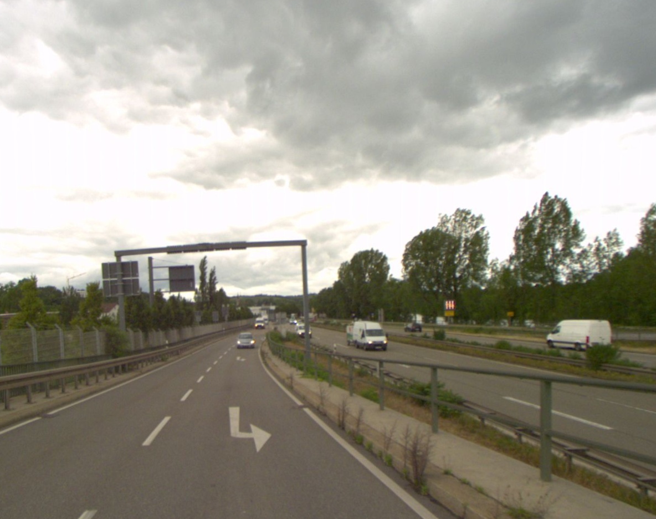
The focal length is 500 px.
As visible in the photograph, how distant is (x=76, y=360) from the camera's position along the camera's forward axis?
58.8ft

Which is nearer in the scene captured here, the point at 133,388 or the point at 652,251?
the point at 133,388

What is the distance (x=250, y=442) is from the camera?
7.96 meters

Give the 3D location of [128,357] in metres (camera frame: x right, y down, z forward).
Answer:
(-10.48, 4.95, 24.36)

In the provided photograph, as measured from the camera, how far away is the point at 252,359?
3395 centimetres

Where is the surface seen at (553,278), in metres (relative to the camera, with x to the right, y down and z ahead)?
(30.74, 3.34, 81.13)

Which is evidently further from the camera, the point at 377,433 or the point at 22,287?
the point at 22,287

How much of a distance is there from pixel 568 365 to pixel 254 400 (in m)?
23.6

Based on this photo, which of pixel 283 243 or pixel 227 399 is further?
pixel 283 243

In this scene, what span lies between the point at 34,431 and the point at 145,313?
24319 millimetres

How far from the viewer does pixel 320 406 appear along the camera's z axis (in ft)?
37.6

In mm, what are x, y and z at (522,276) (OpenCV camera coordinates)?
(28729, 3318, 87390)

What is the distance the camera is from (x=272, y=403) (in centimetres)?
1301

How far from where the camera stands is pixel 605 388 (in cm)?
2591

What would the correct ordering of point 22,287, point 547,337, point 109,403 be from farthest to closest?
point 547,337 > point 22,287 > point 109,403

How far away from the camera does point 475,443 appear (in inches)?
582

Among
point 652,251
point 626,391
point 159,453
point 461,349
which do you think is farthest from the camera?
point 652,251

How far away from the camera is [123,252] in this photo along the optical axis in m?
28.8

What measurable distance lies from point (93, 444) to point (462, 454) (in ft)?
19.1

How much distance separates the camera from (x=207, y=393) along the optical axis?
1550 cm

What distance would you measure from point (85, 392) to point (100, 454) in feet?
30.4

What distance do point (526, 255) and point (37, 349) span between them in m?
79.3

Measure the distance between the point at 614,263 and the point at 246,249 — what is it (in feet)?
201
